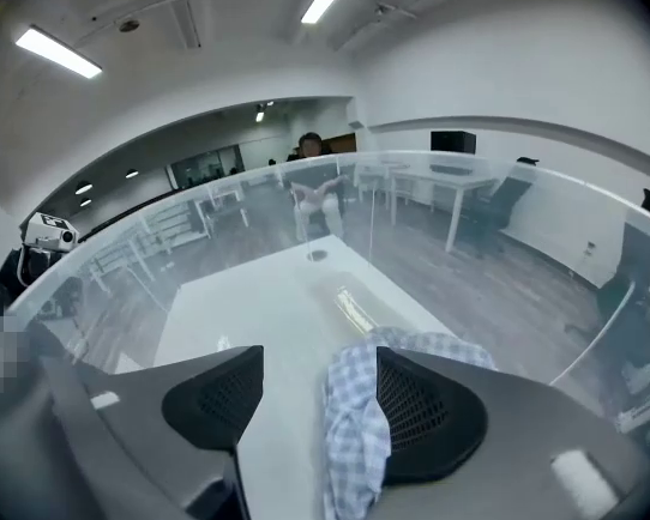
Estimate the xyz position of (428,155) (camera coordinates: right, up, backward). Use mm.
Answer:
(139, 139, -204)

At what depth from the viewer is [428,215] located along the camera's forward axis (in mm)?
260

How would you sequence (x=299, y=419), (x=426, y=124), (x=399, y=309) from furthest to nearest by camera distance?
1. (x=426, y=124)
2. (x=399, y=309)
3. (x=299, y=419)

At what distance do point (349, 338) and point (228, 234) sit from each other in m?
0.327

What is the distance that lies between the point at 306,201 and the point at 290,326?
0.273m

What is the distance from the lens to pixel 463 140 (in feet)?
4.725

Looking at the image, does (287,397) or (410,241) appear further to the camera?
(410,241)

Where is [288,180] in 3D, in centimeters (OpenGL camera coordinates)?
(-7.1, 15.5, -33.1)

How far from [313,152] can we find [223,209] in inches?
58.66

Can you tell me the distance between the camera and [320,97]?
2735mm

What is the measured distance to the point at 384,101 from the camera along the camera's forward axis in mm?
2563

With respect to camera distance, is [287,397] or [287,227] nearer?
[287,397]

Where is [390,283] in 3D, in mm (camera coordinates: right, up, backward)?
(166, -59, -445)

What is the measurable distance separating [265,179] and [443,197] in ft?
0.967

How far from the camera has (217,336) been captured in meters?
0.360

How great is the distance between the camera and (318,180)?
0.362 m

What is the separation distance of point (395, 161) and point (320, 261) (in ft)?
1.200

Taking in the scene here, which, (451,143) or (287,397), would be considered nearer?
(287,397)

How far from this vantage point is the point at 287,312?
405mm

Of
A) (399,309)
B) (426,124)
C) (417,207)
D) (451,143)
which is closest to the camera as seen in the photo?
(417,207)

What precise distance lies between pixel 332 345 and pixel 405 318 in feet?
0.529

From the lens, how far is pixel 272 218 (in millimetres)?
380

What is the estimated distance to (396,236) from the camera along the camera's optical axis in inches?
14.07
